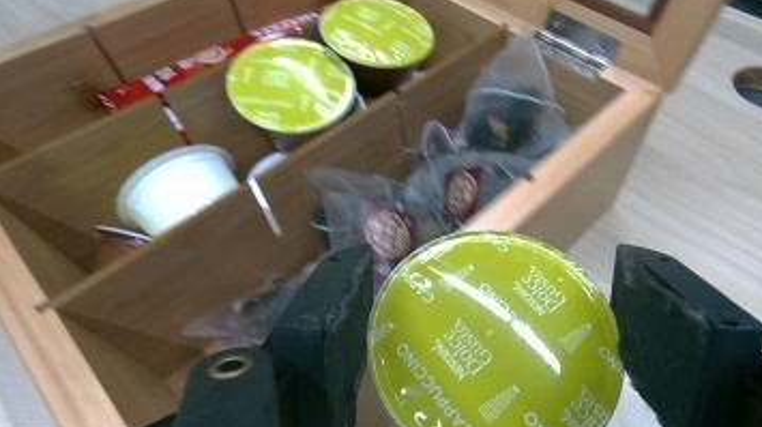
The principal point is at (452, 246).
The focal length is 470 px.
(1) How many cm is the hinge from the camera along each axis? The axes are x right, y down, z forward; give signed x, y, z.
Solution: [5.8, -9.2, 21.3]
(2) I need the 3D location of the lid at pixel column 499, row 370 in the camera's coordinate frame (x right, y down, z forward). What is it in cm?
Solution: [0.8, 2.2, 8.1]
